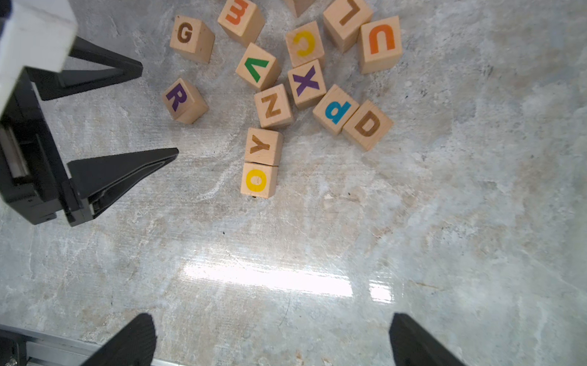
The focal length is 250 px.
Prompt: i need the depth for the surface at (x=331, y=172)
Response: 25.4 centimeters

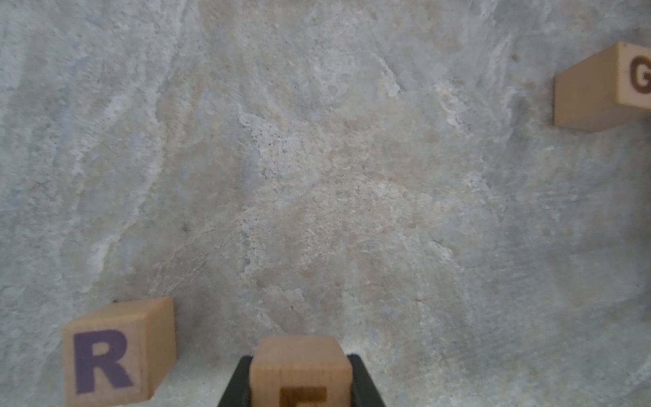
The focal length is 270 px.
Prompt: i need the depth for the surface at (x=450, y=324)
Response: 15.0 centimeters

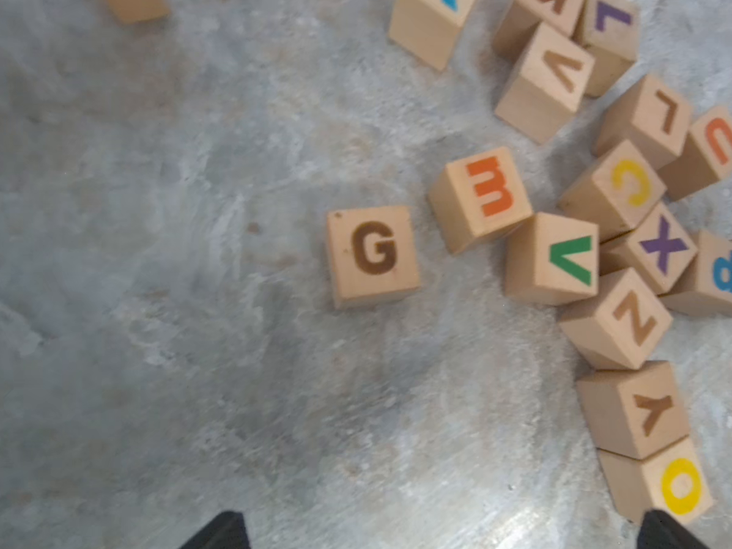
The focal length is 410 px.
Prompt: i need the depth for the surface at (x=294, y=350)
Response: 16.8 centimeters

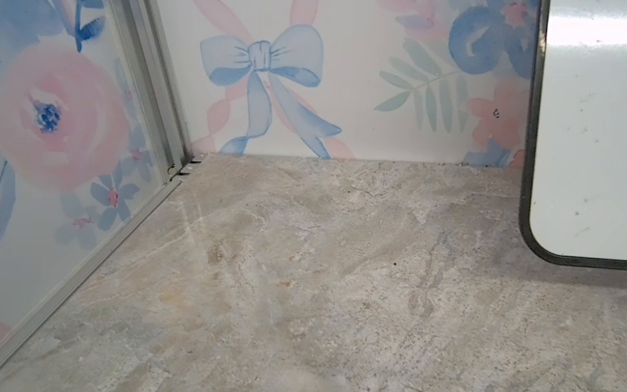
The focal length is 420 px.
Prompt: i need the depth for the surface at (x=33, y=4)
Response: 36.9 centimeters

